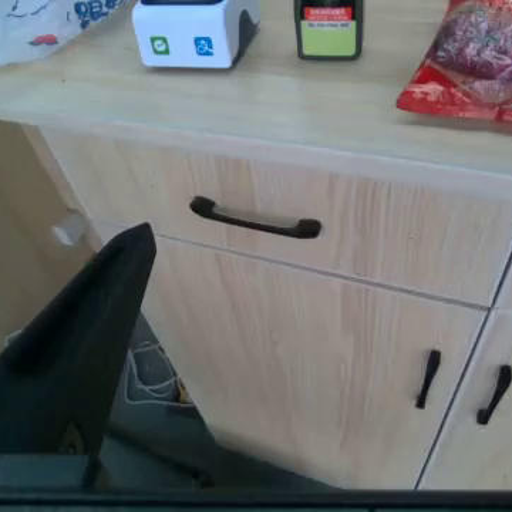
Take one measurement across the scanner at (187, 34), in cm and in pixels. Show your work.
True size ~ 11.8 cm
Opposite edges: (135, 34), (255, 34)
Size in the image = 255 - 135 = 120 px
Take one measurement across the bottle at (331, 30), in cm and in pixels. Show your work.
True size ~ 5.9 cm
Opposite edges: (296, 30), (360, 30)
Size in the image = 360 - 296 = 64 px
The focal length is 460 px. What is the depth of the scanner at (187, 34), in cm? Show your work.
Depth = focal length * true size / size in the image = 460 * 11.8 / 120 = 45.2 cm
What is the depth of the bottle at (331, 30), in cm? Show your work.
Depth = focal length * true size / size in the image = 460 * 5.9 / 64 = 42.4 cm
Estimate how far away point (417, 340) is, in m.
0.462
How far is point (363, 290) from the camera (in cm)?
43.0
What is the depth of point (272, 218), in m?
0.401
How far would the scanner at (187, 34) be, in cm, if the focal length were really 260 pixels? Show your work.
Depth = focal length * true size / size in the image = 260 * 11.8 / 120 = 25.6 cm
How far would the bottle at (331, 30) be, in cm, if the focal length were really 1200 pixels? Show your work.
Depth = focal length * true size / size in the image = 1200 * 5.9 / 64 = 110.6 cm
